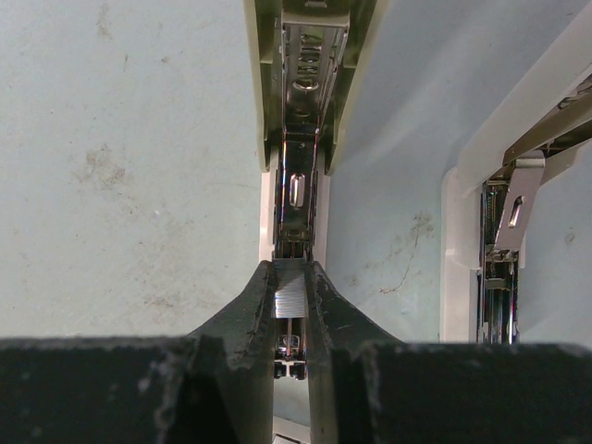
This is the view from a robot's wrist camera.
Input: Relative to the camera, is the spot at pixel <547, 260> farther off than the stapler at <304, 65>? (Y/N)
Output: Y.
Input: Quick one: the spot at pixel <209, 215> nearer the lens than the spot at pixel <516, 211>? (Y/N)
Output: N.
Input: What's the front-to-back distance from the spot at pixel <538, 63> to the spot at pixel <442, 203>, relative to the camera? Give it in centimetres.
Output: Depth difference is 7.3 centimetres.
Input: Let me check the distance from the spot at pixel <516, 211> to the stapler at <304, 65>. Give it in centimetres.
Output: 9.9 centimetres or so.
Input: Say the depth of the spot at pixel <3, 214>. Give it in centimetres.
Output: 18.0 centimetres from the camera.
